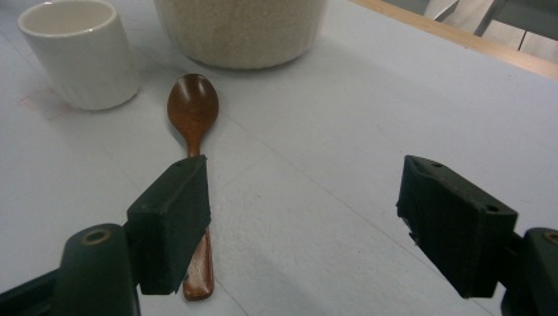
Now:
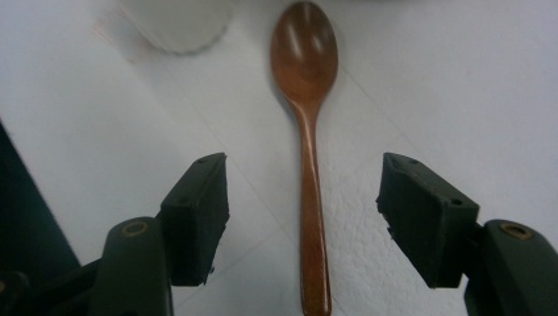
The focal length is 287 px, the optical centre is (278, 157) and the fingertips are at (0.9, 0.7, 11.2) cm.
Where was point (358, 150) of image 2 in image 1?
[238, 163]
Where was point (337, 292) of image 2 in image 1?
[221, 276]
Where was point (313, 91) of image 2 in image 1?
[200, 126]
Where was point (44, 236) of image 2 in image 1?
out of view
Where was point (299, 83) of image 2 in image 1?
[190, 123]
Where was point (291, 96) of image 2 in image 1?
[183, 132]
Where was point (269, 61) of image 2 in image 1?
[166, 111]
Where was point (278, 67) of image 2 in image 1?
[173, 114]
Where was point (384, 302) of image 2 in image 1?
[267, 277]
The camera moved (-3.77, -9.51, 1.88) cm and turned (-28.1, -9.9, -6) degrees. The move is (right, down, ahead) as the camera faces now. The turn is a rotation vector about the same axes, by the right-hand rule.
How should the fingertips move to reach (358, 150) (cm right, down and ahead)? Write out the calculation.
In image 1: (238, 163)
Lens distortion: small
Corrected for the turn = (238, 163) rotated by (28.1, 9.9, 6) degrees = (295, 10)
Shift in y = 10 − 150 = -140 px
Pixels from centre = 10 − 157 = -147 px
Depth = (focal length × move down − pixels from centre × move ahead) ÷ shift = (287 × (-9.51) − (-147) × 1.88) ÷ (-140) = (-2729.37 − (-276.36)) ÷ (-140) = -2453.01 ÷ (-140) = 17.5 cm
Right of the camera = (x − centre x) × depth ÷ focal length = (358 − 278) × 17.5 ÷ 287 = 4.9 cm
Down from the camera = (y − centre y) × depth ÷ focal length = (150 − 157) × 17.5 ÷ 287 = -0.4 cm
Offset = (right, down, depth) − fingertips = (4.9, -0.4, 17.5) − (0.9, 0.7, 11.2) = (4.0, -1.1, 6.3) cm
Between the fingers? no
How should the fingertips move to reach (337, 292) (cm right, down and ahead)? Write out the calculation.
In image 1: (221, 276)
Lens distortion: small
Corrected for the turn = (221, 276) rotated by (28.1, 9.9, 6) degrees = (270, 125)
Shift in y = 125 − 292 = -167 px
Pixels from centre = 125 − 157 = -32 px
Depth = (focal length × move down − pixels from centre × move ahead) ÷ shift = (287 × (-9.51) − (-32) × 1.88) ÷ (-167) = (-2729.37 − (-60.16)) ÷ (-167) = -2669.21 ÷ (-167) = 16.0 cm
Right of the camera = (x − centre x) × depth ÷ focal length = (337 − 278) × 16.0 ÷ 287 = 3.3 cm
Down from the camera = (y − centre y) × depth ÷ focal length = (292 − 157) × 16.0 ÷ 287 = 7.5 cm
Offset = (right, down, depth) − fingertips = (3.3, 7.5, 16.0) − (0.9, 0.7, 11.2) = (2.4, 6.8, 4.8) cm
Between the fingers? no
